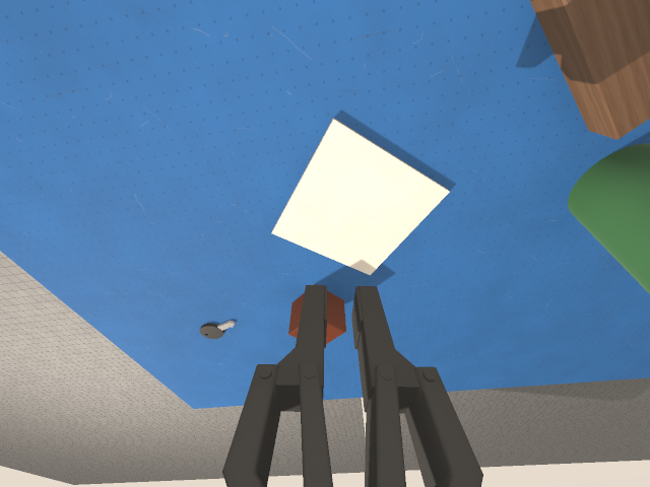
(1) How far from the camera would you say the tile at pixel (356, 201) is? No need to be exact. Use a full sentence.
Solution: The distance between the lens and the tile at pixel (356, 201) is 193 mm.
(2) Need depth of the spot at pixel (451, 116) from the camera. No need to be exact. Use a full sentence.
Solution: The range from the camera to the spot at pixel (451, 116) is 161 mm.
(3) What's the depth of the key at pixel (215, 330) in this frame? No need to be exact. Use a full sentence.
Solution: The estimated depth of the key at pixel (215, 330) from the camera is 297 mm.
(4) Estimate the distance that separates the key at pixel (215, 330) and the block at pixel (602, 59). No need to be exact. Use a full sentence.
Solution: The distance separating the key at pixel (215, 330) and the block at pixel (602, 59) is roughly 368 mm.
